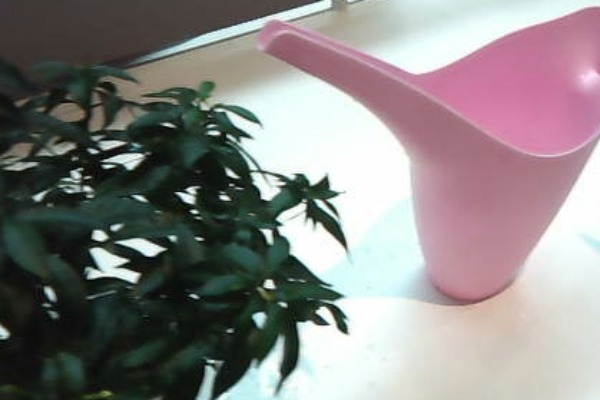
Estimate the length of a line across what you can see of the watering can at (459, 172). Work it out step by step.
Real size ≈ 19.9 cm
Edge pixels: (455, 62), (465, 298)
Size in pixels = √((465 − 455)² + (298 − 62)²) = 236 px
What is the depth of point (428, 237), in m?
0.527
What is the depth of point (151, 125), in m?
0.262
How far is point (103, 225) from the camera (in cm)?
21.5
